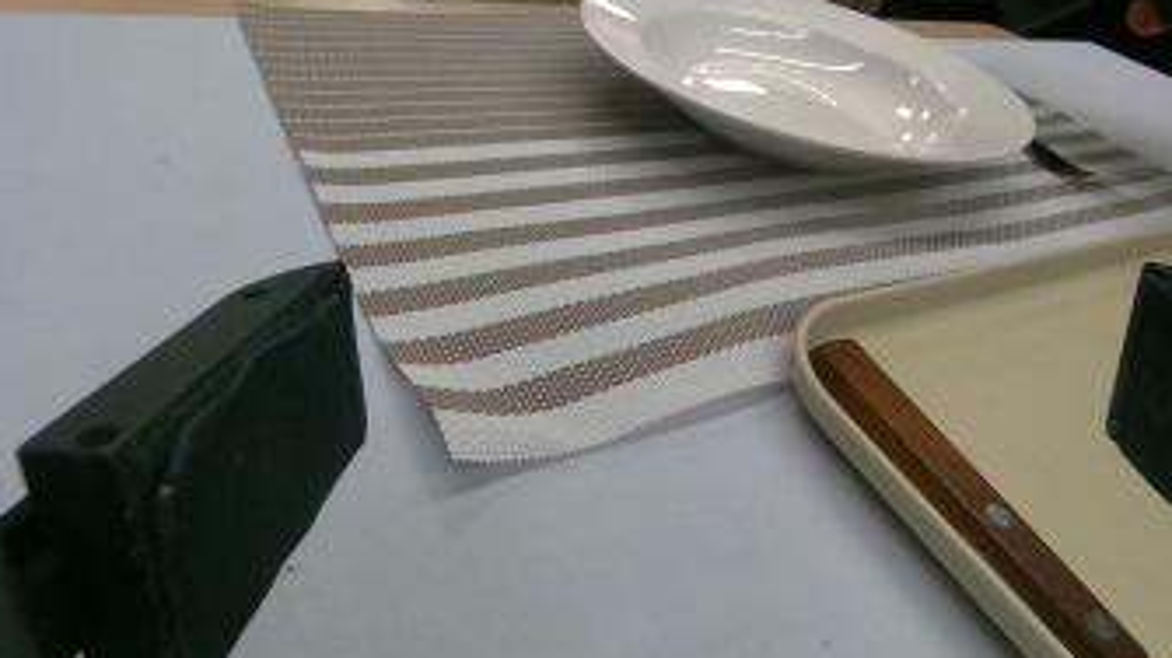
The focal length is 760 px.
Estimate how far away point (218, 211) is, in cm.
22.0
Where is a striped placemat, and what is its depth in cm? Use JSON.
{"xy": [596, 257], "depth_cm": 23.9}
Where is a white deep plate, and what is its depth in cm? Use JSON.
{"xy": [799, 75], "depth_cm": 40.6}
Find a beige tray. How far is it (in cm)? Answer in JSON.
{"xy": [995, 341], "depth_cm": 24.4}
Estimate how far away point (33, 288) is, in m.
0.181
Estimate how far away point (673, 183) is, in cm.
29.3
